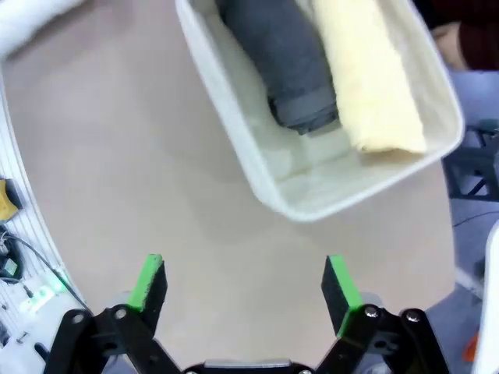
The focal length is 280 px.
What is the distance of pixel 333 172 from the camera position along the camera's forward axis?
32.3 centimetres

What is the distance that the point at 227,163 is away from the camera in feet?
1.154

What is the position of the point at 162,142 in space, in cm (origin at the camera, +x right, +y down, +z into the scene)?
(-11.2, -6.3, 34.4)

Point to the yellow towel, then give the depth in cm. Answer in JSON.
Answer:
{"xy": [366, 78], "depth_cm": 24.3}

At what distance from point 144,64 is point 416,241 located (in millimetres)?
466

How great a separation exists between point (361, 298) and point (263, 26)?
0.265 m

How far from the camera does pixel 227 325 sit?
1.265 feet

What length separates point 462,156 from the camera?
1.103m

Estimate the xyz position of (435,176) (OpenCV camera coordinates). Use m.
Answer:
(0.282, -0.025, 0.366)

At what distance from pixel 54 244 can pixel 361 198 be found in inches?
16.63

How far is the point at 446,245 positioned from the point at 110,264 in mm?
527

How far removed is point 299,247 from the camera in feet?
1.218

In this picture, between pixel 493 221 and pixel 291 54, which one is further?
pixel 493 221

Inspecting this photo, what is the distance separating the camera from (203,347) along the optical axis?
15.39 inches

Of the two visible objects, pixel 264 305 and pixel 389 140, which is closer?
pixel 389 140

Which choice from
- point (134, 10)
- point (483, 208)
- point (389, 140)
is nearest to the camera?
point (389, 140)

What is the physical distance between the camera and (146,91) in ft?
1.090

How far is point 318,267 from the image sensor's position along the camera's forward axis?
377mm

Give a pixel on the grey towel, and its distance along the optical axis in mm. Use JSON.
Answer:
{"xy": [292, 65], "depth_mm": 264}
